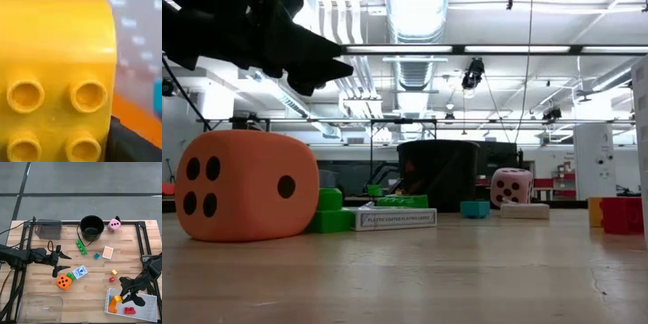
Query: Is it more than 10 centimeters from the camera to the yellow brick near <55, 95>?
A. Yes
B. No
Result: B
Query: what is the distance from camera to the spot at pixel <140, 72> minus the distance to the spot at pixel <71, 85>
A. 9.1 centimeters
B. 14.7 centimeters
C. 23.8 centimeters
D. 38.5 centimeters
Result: B
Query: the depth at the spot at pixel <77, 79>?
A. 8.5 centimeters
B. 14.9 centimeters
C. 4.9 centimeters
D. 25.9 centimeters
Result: A
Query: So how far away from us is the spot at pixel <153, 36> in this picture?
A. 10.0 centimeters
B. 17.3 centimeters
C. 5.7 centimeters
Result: B
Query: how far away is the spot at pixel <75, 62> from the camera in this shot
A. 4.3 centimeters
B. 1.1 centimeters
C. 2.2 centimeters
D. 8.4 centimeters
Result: D
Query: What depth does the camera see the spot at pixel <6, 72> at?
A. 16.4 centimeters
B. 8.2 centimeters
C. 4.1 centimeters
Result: B
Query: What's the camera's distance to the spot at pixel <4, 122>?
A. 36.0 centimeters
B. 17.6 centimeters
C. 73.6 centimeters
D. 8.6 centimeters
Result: D
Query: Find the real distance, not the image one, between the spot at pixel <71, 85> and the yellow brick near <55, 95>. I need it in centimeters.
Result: 0.5 centimeters.
